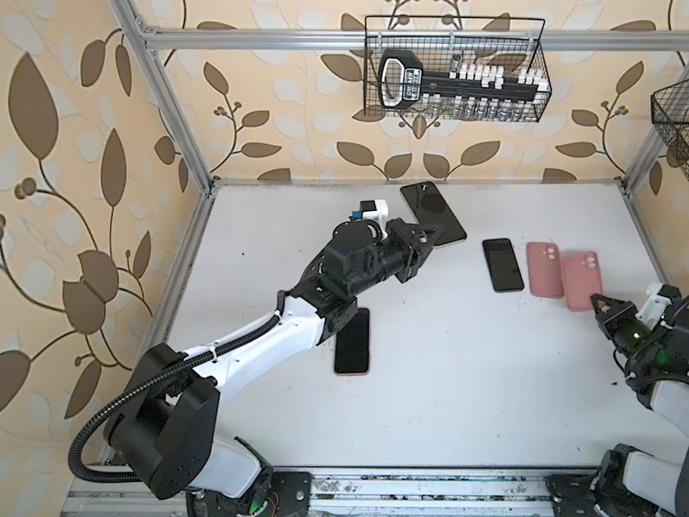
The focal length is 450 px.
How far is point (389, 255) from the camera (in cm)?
68.6
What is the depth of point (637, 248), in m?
1.09
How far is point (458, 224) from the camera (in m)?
0.78
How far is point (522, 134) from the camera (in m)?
1.14
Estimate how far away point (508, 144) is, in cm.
117.2
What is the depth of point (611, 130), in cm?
112.8
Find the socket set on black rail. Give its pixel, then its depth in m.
(403, 80), 0.845 m
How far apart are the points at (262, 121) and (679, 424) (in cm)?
101.8
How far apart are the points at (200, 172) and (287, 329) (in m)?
0.82
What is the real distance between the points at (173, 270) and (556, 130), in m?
1.03
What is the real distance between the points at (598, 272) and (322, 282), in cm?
59.7
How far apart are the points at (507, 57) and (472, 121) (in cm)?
21.4
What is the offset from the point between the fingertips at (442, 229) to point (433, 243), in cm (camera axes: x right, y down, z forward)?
-1.9, 2.2, -3.7
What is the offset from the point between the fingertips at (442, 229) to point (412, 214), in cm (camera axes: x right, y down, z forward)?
-5.1, -2.5, 1.6
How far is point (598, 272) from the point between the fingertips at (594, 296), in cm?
6.1
